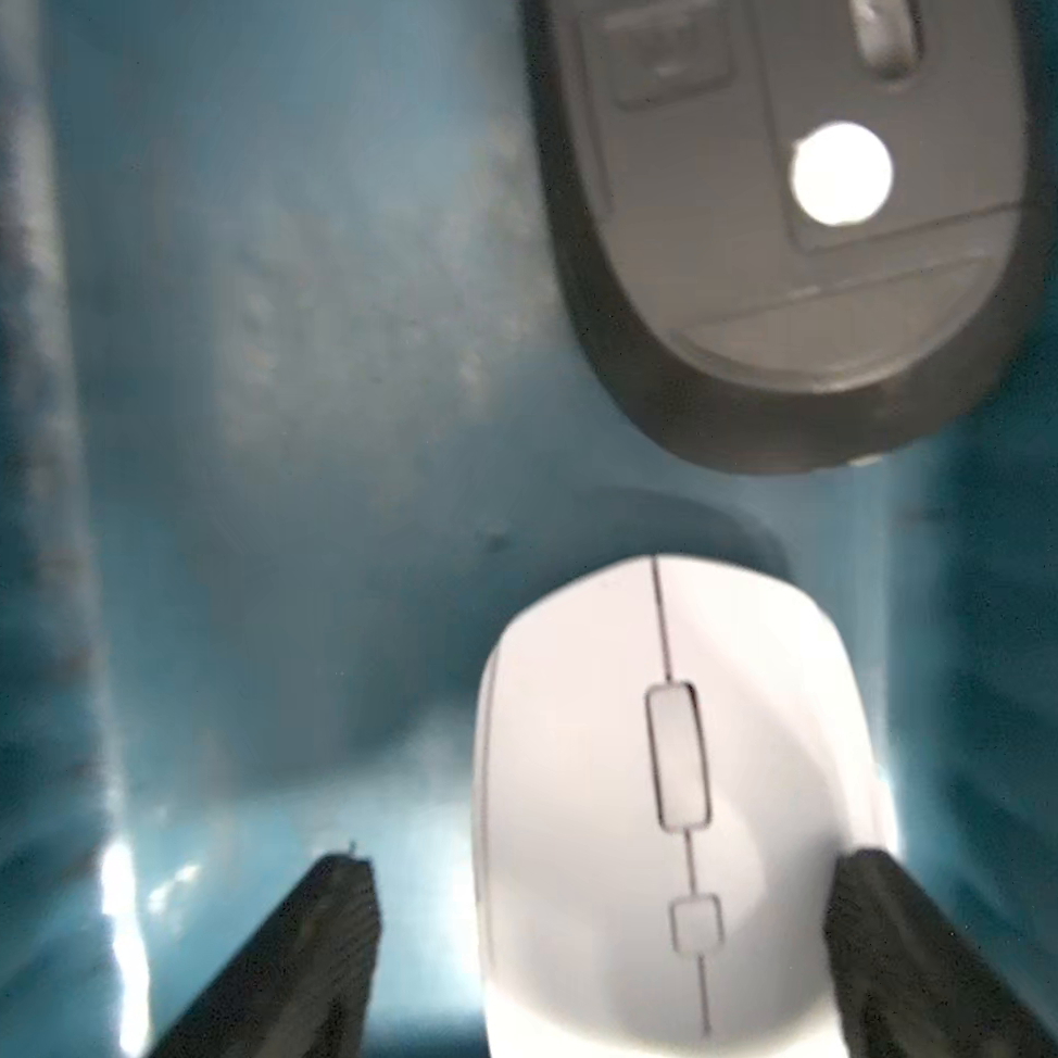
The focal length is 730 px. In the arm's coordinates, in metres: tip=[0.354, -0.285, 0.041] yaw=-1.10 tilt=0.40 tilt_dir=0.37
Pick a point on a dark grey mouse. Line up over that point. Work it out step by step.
Dark grey mouse: at (791, 165)
Where the gripper would land: (591, 888)
Error right in the image ≈ 0.022 m
Error up in the image ≈ 0.083 m
Image right, in the arm's axes = (cos(yaw), sin(yaw)) = (cos(-1.10), sin(-1.10)) = (0.454, -0.891)
Image up, in the arm's axes = (-sin(yaw), cos(yaw)) = (0.891, 0.454)
Move = error right × image right + error up × image up = 0.022 × (0.454, -0.891) + 0.083 × (0.891, 0.454) = (0.084, 0.018) m
New position = tip + move = (0.354, -0.285) + (0.084, 0.018) = (0.438, -0.267) m
Distance to move = √(0.084² + 0.018²) = 0.086 m
Lined up before the move (within 0.02 m)? 0.086 ≥ 0.02, so no
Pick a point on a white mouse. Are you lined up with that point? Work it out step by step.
White mouse: at (675, 750)
Where the gripper would land: (591, 888)
Error right in the image ≈ 0.011 m
Error up in the image ≈ 0.018 m
Image right, in the arm's axes = (cos(yaw), sin(yaw)) = (cos(-1.10), sin(-1.10)) = (0.454, -0.891)
Image up, in the arm's axes = (-sin(yaw), cos(yaw)) = (0.891, 0.454)
Move = error right × image right + error up × image up = 0.011 × (0.454, -0.891) + 0.018 × (0.891, 0.454) = (0.021, -0.002) m
New position = tip + move = (0.354, -0.285) + (0.021, -0.002) = (0.375, -0.287) m
Distance to move = √(0.021² + (-0.002)²) = 0.021 m
Lined up (within 0.02 m)? 0.021 ≥ 0.02, so no
